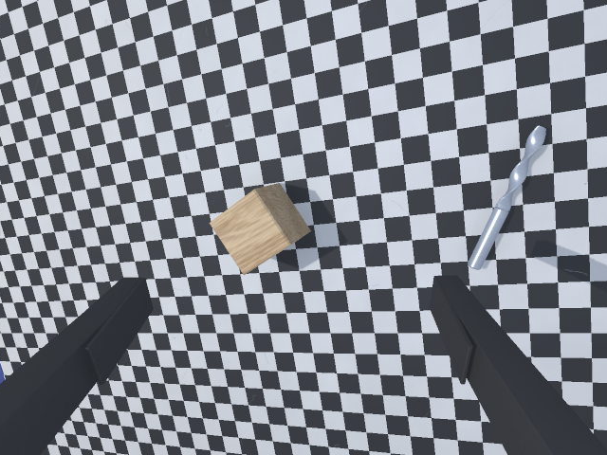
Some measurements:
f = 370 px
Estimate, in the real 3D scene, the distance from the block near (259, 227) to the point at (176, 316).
16.3 cm.
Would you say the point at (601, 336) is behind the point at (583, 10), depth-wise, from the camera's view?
Yes.
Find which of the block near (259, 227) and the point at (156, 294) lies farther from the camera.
The point at (156, 294).
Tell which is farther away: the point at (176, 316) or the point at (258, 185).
The point at (176, 316).
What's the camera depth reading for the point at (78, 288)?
39.9 cm.
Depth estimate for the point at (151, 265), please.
36.0 cm.
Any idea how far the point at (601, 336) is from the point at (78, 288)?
46.8 cm.
